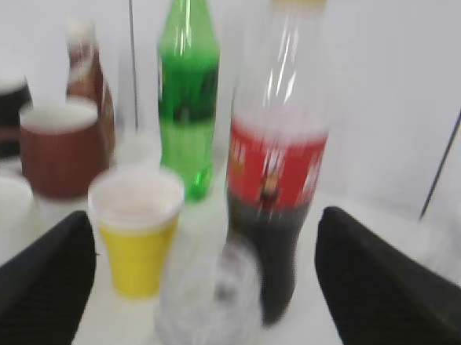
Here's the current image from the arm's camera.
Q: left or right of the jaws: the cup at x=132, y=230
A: Left.
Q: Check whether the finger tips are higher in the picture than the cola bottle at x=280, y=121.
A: No.
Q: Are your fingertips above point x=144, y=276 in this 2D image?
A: Yes.
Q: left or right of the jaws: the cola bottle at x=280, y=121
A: Right.
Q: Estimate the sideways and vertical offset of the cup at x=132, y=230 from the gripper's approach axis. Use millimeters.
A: Left 58 millimeters, down 106 millimeters.
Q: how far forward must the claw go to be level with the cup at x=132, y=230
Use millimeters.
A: 161 millimeters.
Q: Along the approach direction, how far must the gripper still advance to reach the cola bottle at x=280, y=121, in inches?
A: 5.2 inches.
